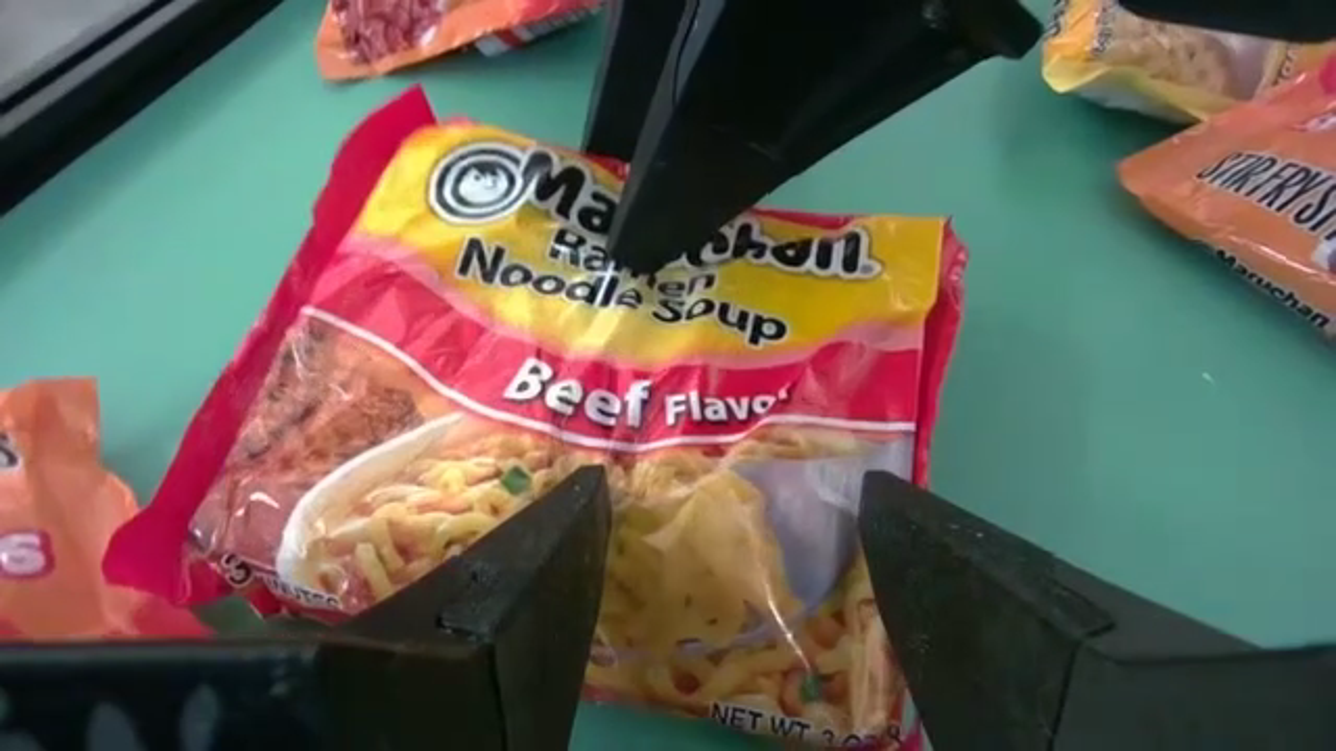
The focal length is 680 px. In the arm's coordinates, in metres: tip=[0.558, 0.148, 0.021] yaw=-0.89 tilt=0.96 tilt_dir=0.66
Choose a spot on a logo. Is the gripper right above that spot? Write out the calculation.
Logo: pixel (491, 186)
Going straight down, the gripper lands at: (736, 500)
Gap right in the image: about -0.045 m
Gap up in the image: about 0.059 m
Image right, in the arm's axes = (cos(yaw), sin(yaw)) = (cos(-0.89), sin(-0.89)) = (0.629, -0.777)
Image up, in the arm's axes = (-sin(yaw), cos(yaw)) = (0.777, 0.629)
Move = gap right * image right + gap up * image up = -0.045 * (0.629, -0.777) + 0.059 * (0.777, 0.629) = (0.018, 0.072) m
Target = tip + move = (0.558, 0.148) + (0.018, 0.072) = (0.576, 0.220) m
Length of the move = sqrt(0.018^2 + 0.072^2) = 0.074 m
Lined up (within 0.02 m)? 0.074 >= 0.02, so no
